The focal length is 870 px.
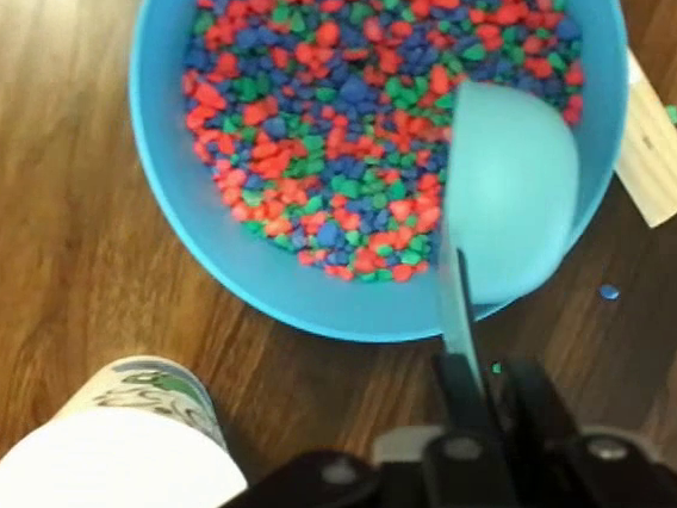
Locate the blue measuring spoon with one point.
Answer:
(513, 194)

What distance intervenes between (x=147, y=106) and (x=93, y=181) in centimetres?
7.5

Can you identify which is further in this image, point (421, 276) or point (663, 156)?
point (663, 156)

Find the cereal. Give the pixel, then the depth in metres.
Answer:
(364, 70), 0.341 metres

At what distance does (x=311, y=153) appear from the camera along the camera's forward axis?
0.345m

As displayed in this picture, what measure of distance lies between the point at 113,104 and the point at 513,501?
288 millimetres

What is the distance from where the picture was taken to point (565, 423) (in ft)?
0.453

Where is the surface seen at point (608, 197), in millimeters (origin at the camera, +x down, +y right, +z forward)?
(-25, 119, 394)

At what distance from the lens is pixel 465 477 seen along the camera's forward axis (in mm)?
118

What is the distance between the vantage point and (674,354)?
41.2cm

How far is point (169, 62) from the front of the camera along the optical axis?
0.314 m

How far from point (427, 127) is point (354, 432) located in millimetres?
144

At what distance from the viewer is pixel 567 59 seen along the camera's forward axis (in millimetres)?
330

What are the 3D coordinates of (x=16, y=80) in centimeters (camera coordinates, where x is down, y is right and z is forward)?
(-6.8, -12.8, 35.1)

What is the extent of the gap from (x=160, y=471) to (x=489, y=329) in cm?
18.2

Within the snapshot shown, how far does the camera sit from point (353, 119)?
342 mm

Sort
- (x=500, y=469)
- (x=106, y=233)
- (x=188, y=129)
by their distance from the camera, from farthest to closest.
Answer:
1. (x=106, y=233)
2. (x=188, y=129)
3. (x=500, y=469)

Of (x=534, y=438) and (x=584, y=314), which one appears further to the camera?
(x=584, y=314)

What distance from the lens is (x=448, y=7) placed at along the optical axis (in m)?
0.326
